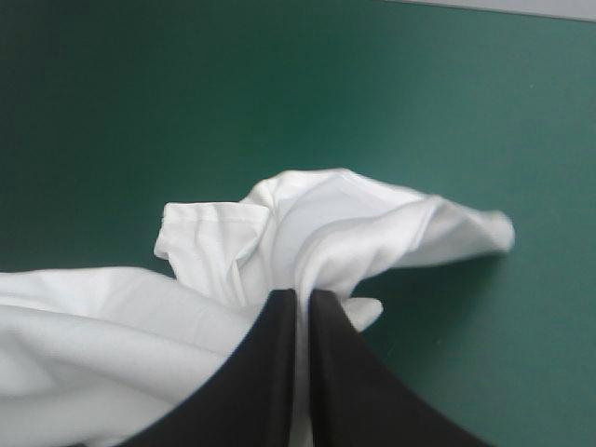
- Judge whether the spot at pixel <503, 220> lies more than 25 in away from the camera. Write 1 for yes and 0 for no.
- 0
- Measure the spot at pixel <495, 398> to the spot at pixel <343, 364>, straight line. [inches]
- 14.0 in
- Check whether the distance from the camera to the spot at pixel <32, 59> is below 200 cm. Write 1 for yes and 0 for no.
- 1
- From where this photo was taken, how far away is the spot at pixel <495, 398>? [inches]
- 14.8 in
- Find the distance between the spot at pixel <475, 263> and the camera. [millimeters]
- 425 mm
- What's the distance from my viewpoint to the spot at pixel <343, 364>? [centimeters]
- 8.3 cm
